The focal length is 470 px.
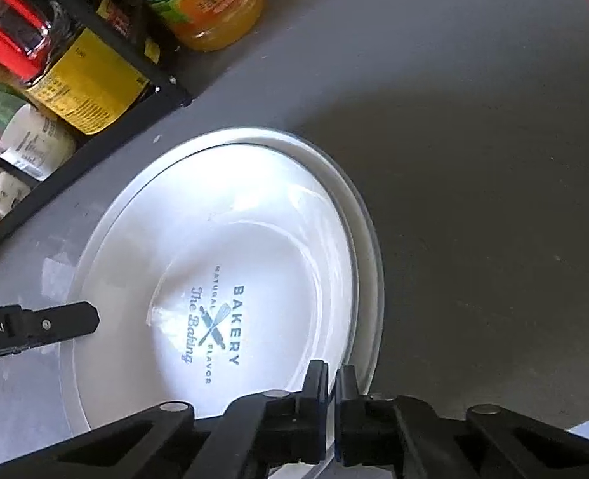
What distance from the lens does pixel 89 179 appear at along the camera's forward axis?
0.384m

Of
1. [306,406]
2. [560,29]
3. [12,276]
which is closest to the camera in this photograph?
[306,406]

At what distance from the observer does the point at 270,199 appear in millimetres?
230

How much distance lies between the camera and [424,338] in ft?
0.655

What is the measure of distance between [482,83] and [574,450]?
0.214 m

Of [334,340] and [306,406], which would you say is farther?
[334,340]

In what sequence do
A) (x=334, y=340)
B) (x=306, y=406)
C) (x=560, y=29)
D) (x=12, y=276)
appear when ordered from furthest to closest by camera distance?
(x=12, y=276) → (x=560, y=29) → (x=334, y=340) → (x=306, y=406)

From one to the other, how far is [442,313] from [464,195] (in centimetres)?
5.8

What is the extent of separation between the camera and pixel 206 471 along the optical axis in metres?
0.065

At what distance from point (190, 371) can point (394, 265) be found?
0.114 meters

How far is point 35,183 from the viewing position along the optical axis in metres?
0.432

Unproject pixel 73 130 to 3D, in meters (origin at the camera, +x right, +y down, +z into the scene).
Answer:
(-0.208, -0.102, 0.400)

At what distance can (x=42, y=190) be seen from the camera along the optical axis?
392 mm

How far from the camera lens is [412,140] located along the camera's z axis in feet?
0.788

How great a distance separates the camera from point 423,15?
0.883 feet

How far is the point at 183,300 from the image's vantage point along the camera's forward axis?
24.6 centimetres

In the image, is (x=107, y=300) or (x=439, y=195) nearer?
(x=439, y=195)

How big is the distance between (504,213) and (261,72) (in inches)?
7.88

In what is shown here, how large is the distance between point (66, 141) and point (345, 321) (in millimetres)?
350

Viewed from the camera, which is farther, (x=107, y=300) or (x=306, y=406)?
(x=107, y=300)

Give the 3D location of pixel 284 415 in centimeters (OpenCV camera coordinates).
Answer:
(-0.3, 3.8, 9.8)

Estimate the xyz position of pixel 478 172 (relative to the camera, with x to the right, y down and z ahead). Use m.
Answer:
(0.088, -0.033, 0.215)

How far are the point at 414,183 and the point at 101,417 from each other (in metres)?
0.189
